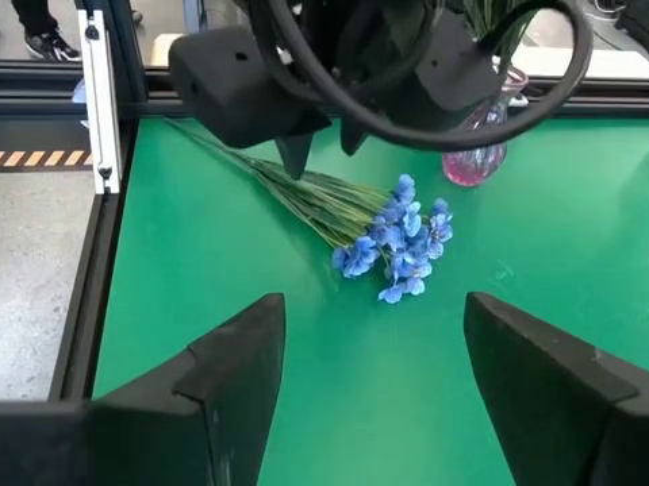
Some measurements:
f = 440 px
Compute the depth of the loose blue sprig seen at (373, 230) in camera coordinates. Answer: About 13.1 inches from the camera.
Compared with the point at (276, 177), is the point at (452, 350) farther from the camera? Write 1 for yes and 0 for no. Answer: 0
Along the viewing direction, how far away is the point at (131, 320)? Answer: Roughly 12.1 inches from the viewpoint.
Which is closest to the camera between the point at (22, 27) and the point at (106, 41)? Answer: Closer: the point at (106, 41)
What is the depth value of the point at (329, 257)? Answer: The depth is 14.1 inches.
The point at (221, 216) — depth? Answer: Approximately 14.8 inches.
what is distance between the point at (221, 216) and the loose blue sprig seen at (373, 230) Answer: Just about 5.2 inches.
